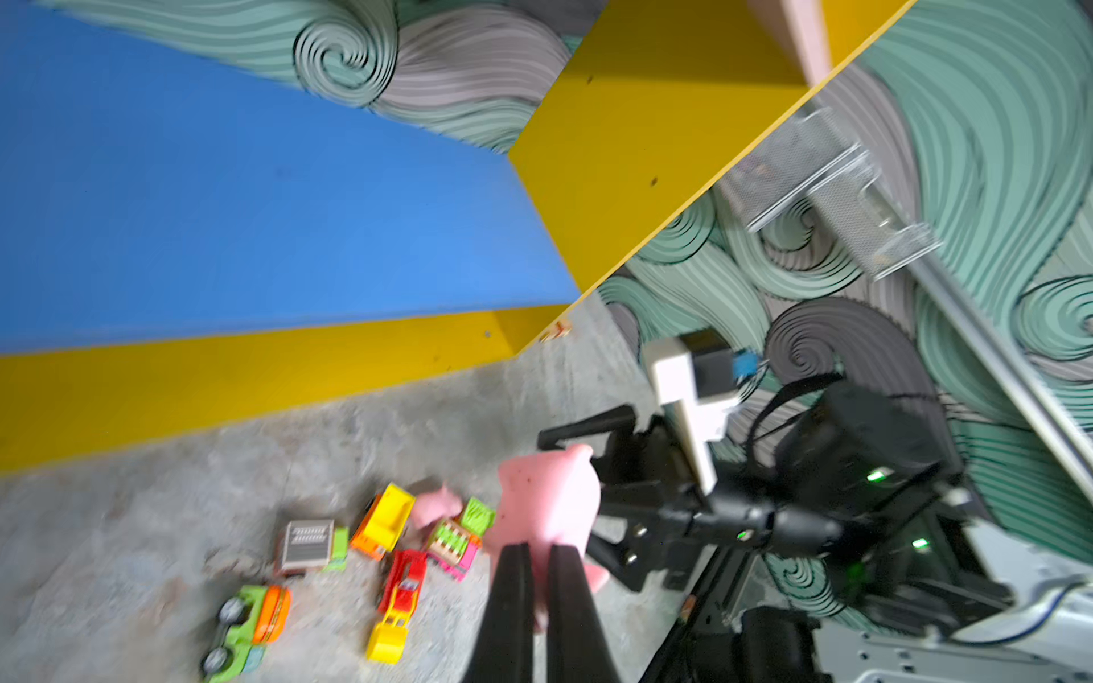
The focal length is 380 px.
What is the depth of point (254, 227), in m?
0.230
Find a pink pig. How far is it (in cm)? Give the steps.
Location: (548, 508)
Edges: (495, 521), (587, 541)
Span in the image = √((587 - 495)² + (541 - 521)²) = 94 px
Actual span ≈ 2.5 cm
Distance = focal length × actual span / span in the image = 380 × 2.5 / 94 = 10.1 cm
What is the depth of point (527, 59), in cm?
60.1
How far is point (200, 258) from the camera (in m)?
0.203
